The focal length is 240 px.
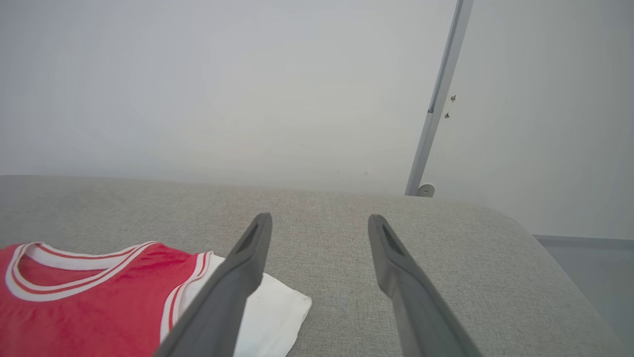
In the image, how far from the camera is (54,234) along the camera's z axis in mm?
289

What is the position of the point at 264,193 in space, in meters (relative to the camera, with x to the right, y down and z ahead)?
(-0.084, 0.027, 0.393)

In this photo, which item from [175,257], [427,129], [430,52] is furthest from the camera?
[427,129]

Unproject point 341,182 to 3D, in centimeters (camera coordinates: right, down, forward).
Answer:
(5.5, 1.2, 56.0)

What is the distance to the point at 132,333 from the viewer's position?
194 millimetres

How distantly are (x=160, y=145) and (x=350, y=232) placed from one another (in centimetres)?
45.0

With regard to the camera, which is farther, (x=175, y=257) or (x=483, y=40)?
(x=483, y=40)

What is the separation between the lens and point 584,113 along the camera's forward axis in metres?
0.513

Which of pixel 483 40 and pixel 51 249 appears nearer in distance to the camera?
pixel 51 249

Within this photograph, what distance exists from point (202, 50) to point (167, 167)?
27.2 centimetres

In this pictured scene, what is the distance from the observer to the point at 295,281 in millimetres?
248

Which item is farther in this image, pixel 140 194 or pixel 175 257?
pixel 140 194

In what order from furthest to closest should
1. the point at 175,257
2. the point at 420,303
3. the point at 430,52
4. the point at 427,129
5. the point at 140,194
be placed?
the point at 427,129 > the point at 430,52 > the point at 140,194 > the point at 175,257 > the point at 420,303

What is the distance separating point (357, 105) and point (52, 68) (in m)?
0.586

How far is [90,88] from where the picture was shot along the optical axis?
0.455m

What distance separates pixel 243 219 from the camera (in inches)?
12.84

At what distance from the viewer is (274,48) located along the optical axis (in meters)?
0.422

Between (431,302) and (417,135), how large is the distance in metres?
0.486

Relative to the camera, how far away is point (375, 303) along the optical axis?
23.4 cm

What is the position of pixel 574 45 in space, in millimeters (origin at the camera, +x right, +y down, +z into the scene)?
(500, -255, 447)

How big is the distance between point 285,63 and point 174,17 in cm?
19.3

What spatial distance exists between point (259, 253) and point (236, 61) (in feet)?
1.428

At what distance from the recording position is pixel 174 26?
0.400 meters
